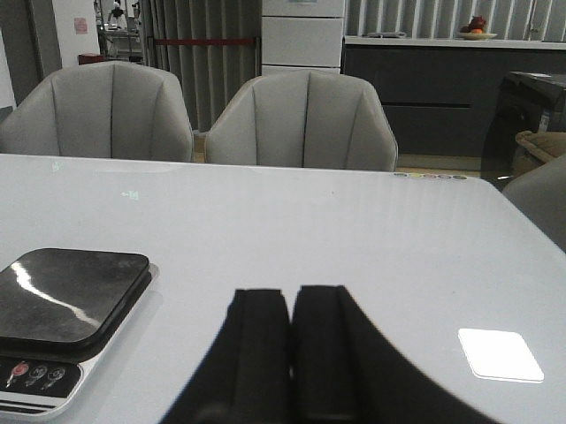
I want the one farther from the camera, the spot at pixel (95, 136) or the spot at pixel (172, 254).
spot at pixel (95, 136)

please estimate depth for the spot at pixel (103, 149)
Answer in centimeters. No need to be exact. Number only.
122

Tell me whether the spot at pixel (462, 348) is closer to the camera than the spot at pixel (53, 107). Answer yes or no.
Yes

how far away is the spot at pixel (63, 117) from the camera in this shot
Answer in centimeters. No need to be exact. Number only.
117

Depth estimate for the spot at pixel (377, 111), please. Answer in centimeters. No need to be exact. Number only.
107

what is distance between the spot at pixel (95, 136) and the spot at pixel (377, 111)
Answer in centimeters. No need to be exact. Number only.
76

